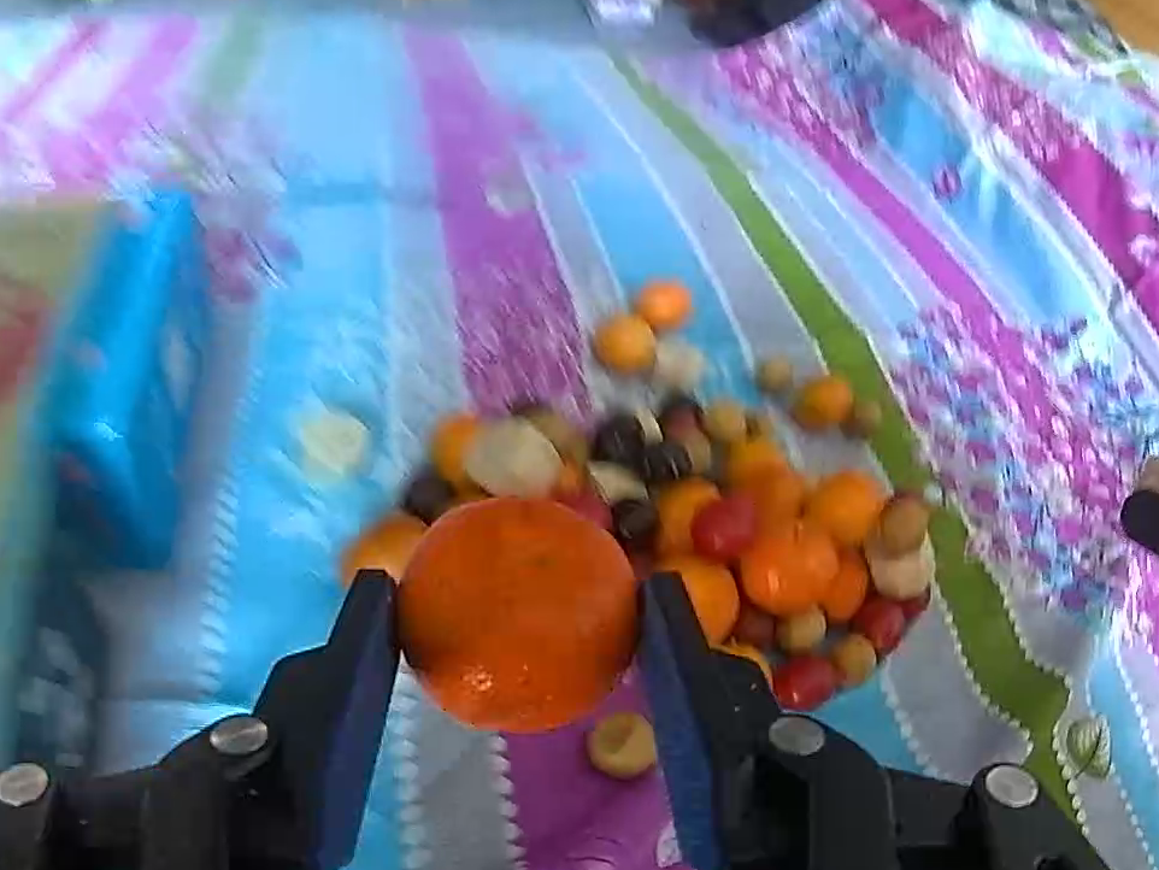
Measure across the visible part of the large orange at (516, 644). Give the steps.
Physical size ≈ 3.8 cm
Endpoints: (516, 498), (516, 730)
Size in pixels = 730 - 498 = 232 px
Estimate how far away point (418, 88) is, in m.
0.662
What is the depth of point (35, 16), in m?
0.719
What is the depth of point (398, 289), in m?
0.438
